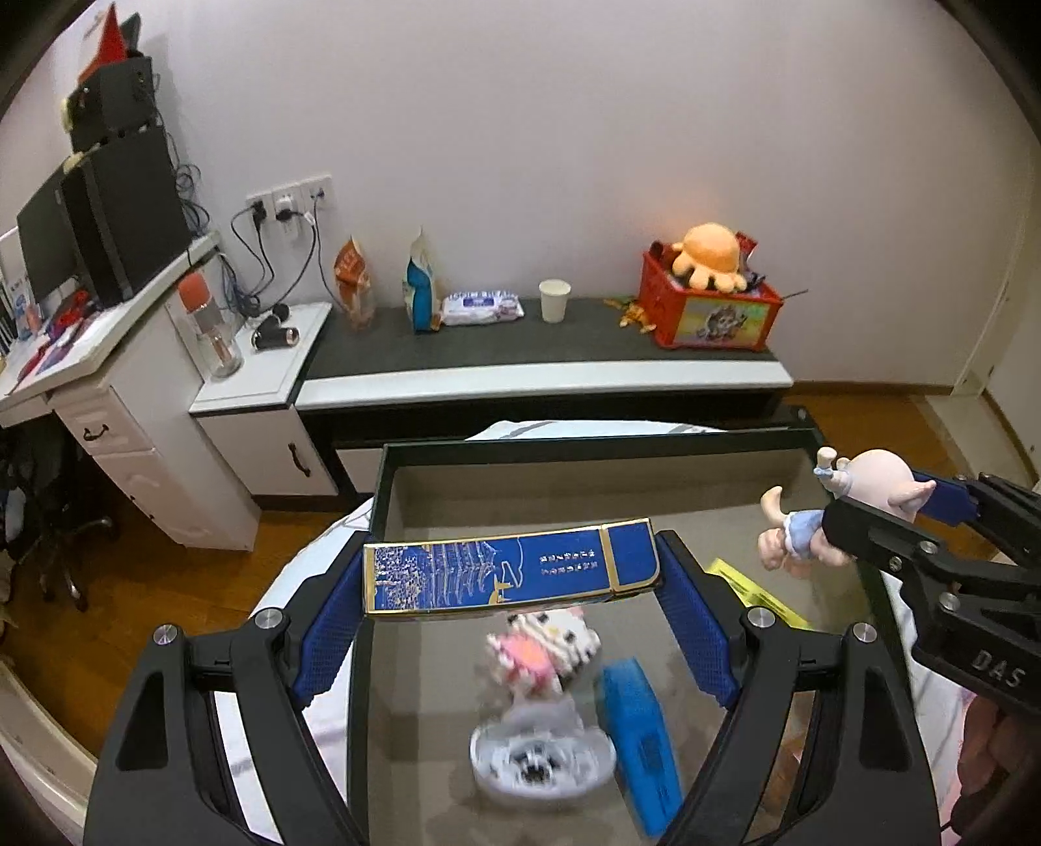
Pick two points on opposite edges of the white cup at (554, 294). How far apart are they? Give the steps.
True size ≈ 10.8 cm
Endpoints: (554, 279), (554, 323)
Size in the image = 323 − 279 = 44 px
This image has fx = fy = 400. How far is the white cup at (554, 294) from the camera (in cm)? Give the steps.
Distance = focal length × true size ÷ size in the image = 400 × 10.8 ÷ 44 = 98.2 cm
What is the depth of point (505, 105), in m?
0.670
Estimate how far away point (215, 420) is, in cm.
75.1
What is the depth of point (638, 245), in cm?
93.5
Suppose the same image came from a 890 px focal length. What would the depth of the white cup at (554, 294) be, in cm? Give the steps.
Distance = focal length × true size ÷ size in the image = 890 × 10.8 ÷ 44 = 218.5 cm
